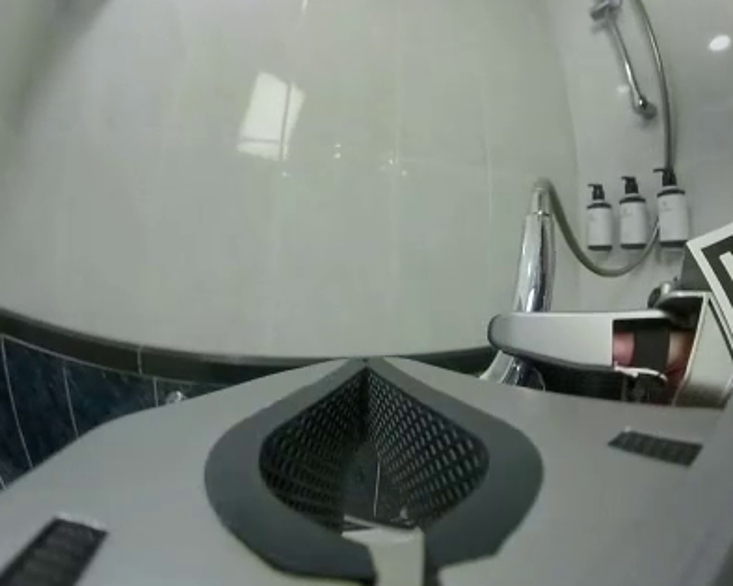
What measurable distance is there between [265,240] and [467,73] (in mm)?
615

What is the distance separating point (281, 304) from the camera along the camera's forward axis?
0.520 metres

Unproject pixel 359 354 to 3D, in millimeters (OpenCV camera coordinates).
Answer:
(-13, 123, 571)

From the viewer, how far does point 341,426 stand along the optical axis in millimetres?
102

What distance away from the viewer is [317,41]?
43.3 centimetres

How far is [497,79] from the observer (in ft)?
1.766

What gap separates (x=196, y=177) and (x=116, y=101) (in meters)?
0.268

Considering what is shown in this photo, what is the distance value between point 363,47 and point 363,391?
2.168ft

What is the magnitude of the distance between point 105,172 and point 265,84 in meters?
0.373

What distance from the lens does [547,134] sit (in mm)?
597

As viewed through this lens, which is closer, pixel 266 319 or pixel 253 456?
pixel 253 456

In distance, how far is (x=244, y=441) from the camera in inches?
2.57

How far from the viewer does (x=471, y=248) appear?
23.19 inches

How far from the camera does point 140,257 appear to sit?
44.6cm

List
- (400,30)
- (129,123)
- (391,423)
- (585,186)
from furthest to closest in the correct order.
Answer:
(585,186), (400,30), (129,123), (391,423)

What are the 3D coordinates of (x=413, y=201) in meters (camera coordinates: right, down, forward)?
(0.098, -0.182, 0.542)

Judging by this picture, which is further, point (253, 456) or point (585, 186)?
point (585, 186)
